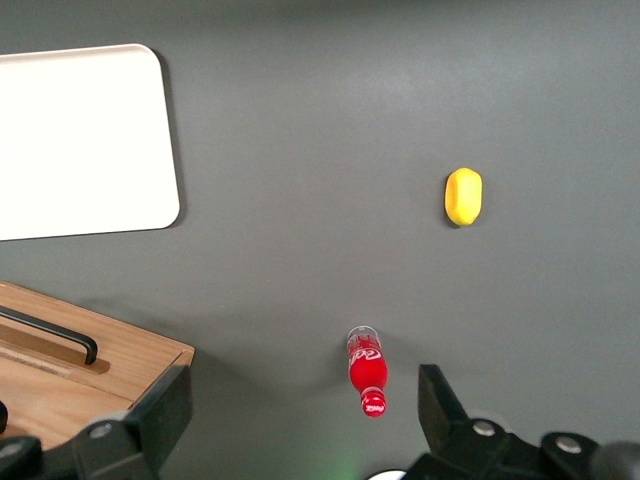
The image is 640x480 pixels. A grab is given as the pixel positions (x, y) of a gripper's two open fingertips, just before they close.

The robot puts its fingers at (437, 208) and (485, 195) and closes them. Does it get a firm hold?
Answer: Yes

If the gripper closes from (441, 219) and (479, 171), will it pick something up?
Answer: Yes

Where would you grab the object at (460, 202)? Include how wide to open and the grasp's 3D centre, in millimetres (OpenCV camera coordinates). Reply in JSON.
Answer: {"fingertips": [[438, 195], [483, 196]], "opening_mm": 68, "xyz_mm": [205, -66, 578]}

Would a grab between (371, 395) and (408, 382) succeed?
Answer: No

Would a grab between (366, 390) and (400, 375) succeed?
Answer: No

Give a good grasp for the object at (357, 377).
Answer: [[351, 397], [388, 384]]

